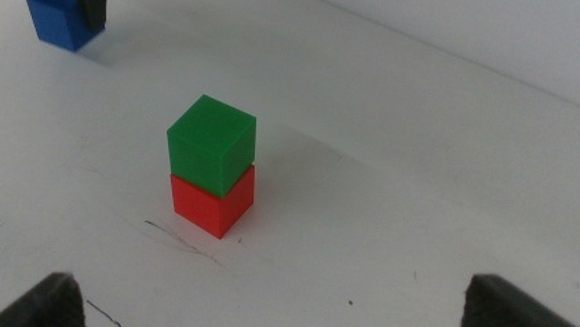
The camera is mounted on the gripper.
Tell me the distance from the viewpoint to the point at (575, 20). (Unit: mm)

623

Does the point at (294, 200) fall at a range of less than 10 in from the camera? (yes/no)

No.

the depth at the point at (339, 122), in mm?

633

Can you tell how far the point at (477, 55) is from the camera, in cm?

71

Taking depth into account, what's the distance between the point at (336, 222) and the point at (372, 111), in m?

0.15

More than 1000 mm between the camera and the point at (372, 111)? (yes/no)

No.

